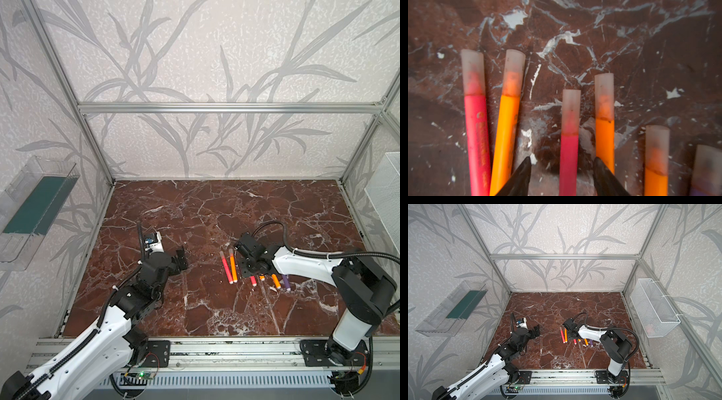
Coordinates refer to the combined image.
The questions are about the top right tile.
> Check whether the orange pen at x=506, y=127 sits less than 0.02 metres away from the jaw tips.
No
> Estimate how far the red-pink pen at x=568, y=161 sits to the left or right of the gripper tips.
Right: 0.007 metres
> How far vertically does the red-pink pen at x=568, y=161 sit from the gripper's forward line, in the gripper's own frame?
Up: 0.007 metres
